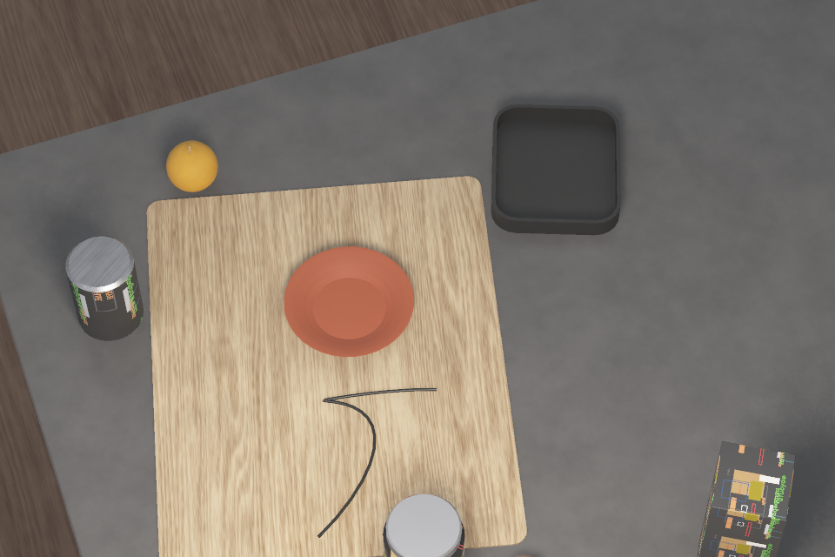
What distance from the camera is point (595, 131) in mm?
2690

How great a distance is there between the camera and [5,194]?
2648 millimetres

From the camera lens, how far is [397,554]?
224.0 cm

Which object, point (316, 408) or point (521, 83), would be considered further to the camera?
point (521, 83)

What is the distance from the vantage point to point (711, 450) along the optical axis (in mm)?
2462

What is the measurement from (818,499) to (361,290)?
55.8 centimetres

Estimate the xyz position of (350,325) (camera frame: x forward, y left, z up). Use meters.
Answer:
(2.542, 0.075, -0.052)

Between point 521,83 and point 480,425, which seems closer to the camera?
point 480,425

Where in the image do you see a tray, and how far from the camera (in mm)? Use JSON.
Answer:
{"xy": [556, 170], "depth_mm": 2660}

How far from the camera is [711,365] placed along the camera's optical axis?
2.519m

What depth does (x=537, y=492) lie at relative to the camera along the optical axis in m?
2.435

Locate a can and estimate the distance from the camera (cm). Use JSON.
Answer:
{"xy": [104, 287], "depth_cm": 244.8}

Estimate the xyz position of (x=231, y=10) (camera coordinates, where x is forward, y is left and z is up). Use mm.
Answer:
(3934, 322, 465)

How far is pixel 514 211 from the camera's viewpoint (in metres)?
2.628

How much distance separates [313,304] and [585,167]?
36.8cm

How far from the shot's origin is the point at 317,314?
8.364 feet

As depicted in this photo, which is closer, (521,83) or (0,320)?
(521,83)

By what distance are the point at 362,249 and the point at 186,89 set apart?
1.337 meters

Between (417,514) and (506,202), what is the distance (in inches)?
20.09
